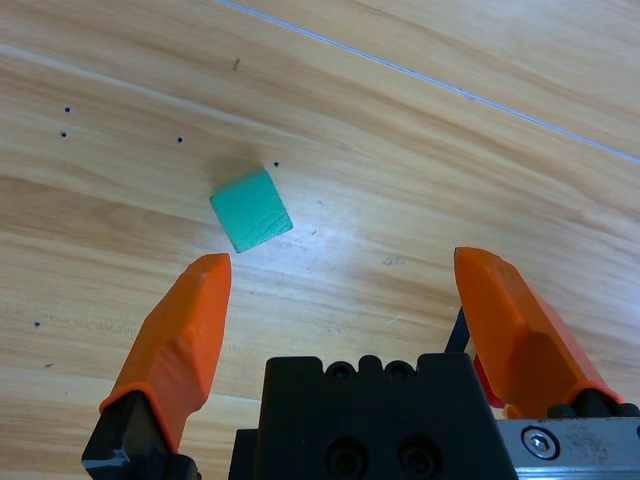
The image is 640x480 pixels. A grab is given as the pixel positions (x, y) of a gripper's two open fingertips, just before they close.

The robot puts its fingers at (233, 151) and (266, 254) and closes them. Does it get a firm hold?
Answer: Yes

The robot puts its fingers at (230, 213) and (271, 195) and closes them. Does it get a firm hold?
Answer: No

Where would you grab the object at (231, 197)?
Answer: [[209, 224], [292, 185]]

